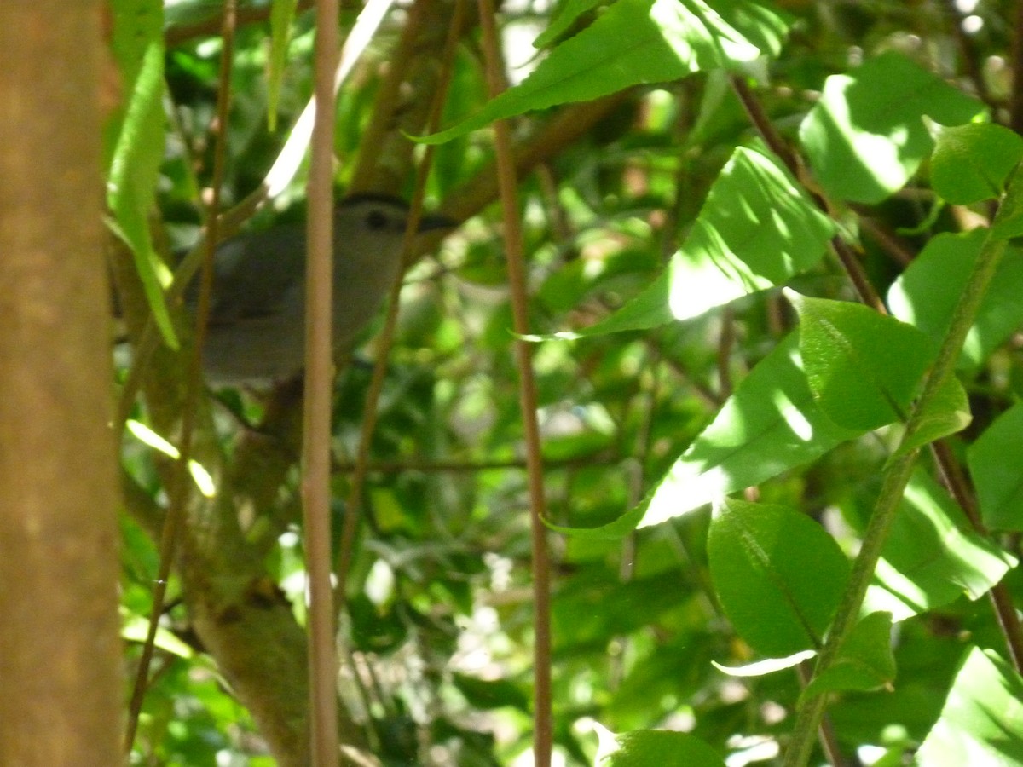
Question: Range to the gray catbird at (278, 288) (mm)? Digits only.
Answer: 812

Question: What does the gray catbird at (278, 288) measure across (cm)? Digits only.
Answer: 5.9

